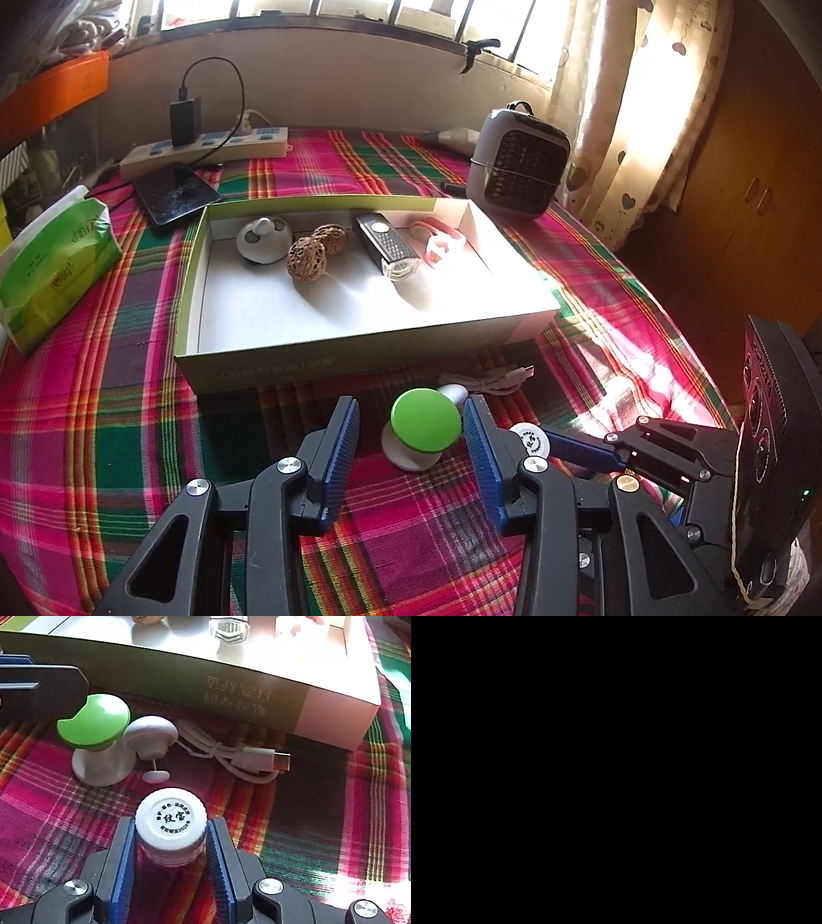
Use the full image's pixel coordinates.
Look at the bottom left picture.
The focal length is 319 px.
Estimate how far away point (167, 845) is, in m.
0.109
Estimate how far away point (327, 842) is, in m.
0.124
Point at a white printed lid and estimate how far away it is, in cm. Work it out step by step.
Pixel: (171, 819)
Edge pixels: (171, 787), (171, 866)
Size in the image = 866 - 787 = 79 px
Real size ≈ 3.0 cm
Depth = focal length · real size / size in the image = 319 · 3.0 / 79 = 12.1 cm
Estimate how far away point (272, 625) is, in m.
0.233
